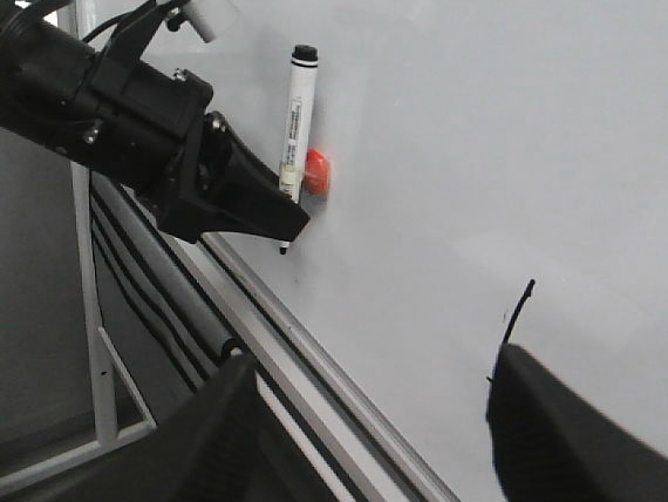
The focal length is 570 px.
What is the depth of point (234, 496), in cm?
9.4
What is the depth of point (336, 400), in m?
0.413
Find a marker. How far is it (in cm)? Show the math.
Position in the image: (306, 55)
Edges: (290, 198), (306, 46)
Apparent size = √((306 - 290)² + (198 - 46)²) = 153 px
Real size ≈ 9.1 cm
Distance from the camera = focal length · real size / apparent size = 570 · 9.1 / 153 = 33.9 cm
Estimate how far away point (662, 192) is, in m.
0.205
